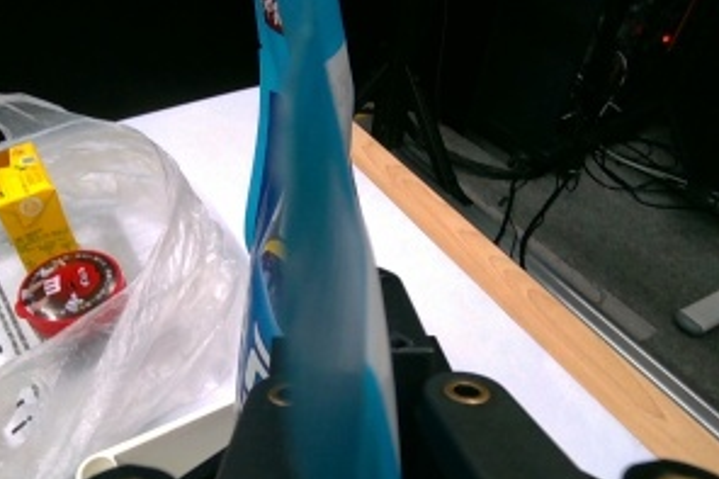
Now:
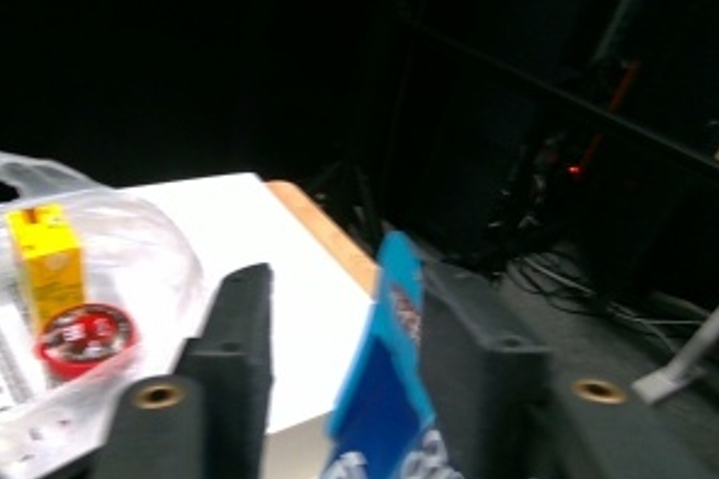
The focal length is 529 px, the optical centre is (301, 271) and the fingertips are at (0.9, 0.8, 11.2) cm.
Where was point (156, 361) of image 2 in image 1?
[136, 310]
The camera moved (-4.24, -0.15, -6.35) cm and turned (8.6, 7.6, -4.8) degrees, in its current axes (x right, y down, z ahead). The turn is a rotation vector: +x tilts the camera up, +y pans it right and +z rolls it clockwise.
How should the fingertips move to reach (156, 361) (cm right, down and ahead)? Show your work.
Match in image 1: (136, 310)
Lens distortion: small
Corrected for the turn = (136, 310) rotated by (-8.6, -7.6, 4.8) degrees = (44, 377)
Shift in x = 44 - 156 = -112 px
Pixels from centre = 44 - 301 = -257 px
Depth = (focal length × move right - pixels from centre × move ahead) / shift = (529 × (-4.24) - (-257) × (-6.35)) / (-112) = (-2242.96 - 1631.95) / (-112) = -3874.91 / (-112) = 34.6 cm
Right of the camera = (x - centre x) × depth / focal length = (156 - 301) × 34.6 / 529 = -9.5 cm
Down from the camera = (y - centre y) × depth / focal length = (361 - 271) × 34.6 / 529 = 5.9 cm
Offset = (right, down, depth) - fingertips = (-9.5, 5.9, 34.6) - (0.9, 0.8, 11.2) = (-10.4, 5.1, 23.4) cm
Between the fingers? no
